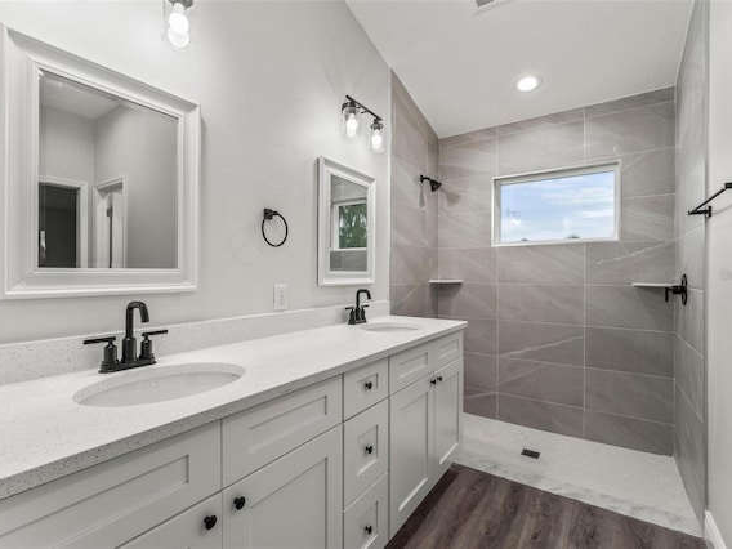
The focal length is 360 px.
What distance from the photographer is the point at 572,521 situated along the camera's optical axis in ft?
5.81

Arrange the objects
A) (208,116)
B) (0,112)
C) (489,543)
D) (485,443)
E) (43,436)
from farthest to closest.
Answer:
1. (485,443)
2. (489,543)
3. (208,116)
4. (0,112)
5. (43,436)

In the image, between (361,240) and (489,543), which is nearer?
(489,543)

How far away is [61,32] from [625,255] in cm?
307

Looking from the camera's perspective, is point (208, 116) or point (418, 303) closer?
point (208, 116)

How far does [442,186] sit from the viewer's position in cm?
321

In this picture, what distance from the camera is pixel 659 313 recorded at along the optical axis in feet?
7.93

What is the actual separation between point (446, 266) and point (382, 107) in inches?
55.5

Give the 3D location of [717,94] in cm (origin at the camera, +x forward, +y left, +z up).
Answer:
(146, -137, 71)

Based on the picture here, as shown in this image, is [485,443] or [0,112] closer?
[0,112]

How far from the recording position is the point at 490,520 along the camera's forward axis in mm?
1765

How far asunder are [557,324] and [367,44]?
235cm

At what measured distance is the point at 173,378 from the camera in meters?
1.11

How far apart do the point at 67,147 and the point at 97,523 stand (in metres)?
0.96

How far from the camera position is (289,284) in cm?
173

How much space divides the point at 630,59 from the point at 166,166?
266cm

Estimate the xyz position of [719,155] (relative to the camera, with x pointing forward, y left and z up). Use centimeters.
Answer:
(144, -136, 46)

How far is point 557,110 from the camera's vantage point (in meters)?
2.73

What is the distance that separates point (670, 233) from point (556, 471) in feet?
5.46

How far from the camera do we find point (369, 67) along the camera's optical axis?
234 centimetres

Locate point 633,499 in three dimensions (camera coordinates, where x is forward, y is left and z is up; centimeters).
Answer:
(195, -140, -118)

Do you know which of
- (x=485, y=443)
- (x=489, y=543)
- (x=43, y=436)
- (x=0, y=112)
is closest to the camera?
(x=43, y=436)

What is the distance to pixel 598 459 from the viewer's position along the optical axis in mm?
2376
